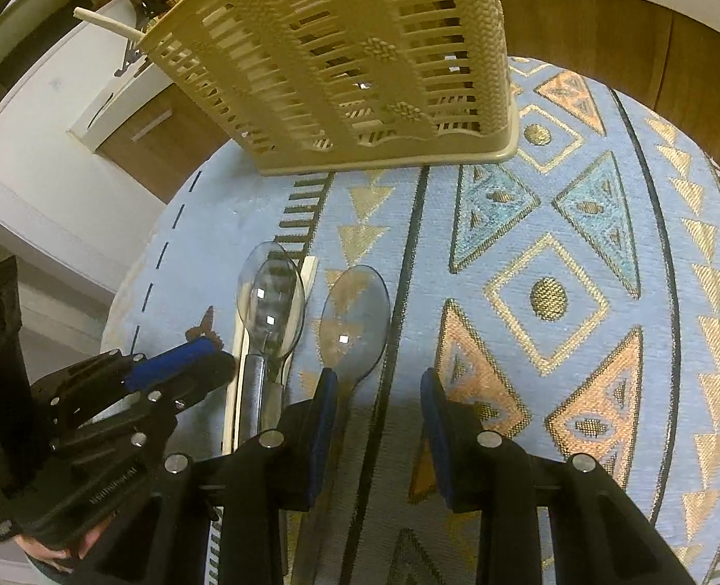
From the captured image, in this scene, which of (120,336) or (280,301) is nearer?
(280,301)

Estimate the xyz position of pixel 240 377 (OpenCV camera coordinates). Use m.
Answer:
(-0.067, 0.047, 0.165)

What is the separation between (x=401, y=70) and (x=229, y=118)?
0.117 metres

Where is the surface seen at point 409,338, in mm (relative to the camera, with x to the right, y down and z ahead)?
(22, 20, 137)

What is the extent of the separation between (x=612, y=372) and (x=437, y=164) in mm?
138

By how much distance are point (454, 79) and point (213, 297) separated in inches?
7.47

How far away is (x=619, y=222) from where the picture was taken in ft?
0.372

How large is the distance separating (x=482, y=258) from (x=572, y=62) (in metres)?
0.323

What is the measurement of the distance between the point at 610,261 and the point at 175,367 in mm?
222

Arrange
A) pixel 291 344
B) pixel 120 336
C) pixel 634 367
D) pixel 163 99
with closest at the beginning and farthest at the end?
pixel 634 367, pixel 291 344, pixel 120 336, pixel 163 99

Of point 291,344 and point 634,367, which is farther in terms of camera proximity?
point 291,344

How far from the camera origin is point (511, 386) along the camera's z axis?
113mm

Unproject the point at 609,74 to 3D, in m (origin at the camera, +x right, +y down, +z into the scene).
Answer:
(0.287, -0.264, 0.221)

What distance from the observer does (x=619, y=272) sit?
10.7 centimetres

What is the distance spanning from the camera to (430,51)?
4.04 inches

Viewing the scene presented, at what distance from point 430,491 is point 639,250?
143 millimetres

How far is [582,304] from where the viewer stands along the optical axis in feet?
0.364

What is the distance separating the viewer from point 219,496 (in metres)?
0.063

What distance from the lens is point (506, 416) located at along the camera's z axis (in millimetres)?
109

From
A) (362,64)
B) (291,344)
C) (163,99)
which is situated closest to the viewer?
(362,64)

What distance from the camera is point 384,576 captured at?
0.099 meters

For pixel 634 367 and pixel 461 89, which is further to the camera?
pixel 461 89

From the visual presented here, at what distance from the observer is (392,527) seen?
108mm
